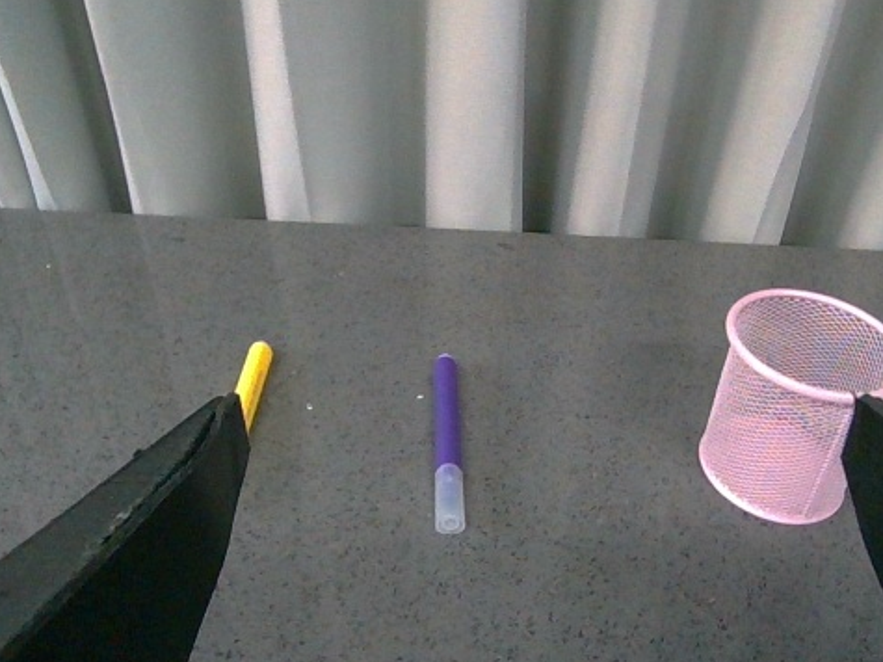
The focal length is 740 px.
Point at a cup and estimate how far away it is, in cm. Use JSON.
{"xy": [803, 404], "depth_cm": 35.1}
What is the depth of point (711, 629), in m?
0.34
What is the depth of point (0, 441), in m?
0.43
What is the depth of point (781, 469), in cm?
37.7
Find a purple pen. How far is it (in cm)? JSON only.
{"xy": [447, 443], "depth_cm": 43.0}
